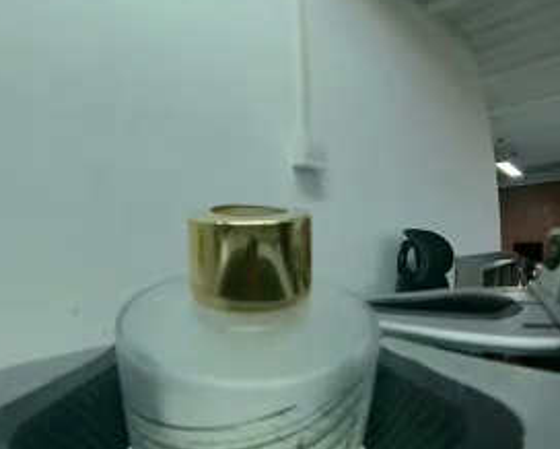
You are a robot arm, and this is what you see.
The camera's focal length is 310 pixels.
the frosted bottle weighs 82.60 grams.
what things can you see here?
a frosted bottle with a gold cap, a dark textured surface, a black curved object, a pale wall with a small box on it
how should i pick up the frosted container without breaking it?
grip it gently but firmly around the body and keep it upright, since it may be glass.
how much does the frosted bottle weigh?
82.60 grams
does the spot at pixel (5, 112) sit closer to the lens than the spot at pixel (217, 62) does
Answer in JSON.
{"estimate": true}
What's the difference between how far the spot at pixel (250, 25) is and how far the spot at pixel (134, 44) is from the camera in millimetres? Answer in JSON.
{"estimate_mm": 189}
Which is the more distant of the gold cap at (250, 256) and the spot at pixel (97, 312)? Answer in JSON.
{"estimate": "spot at pixel (97, 312)"}
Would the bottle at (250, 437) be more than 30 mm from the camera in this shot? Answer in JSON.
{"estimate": true}
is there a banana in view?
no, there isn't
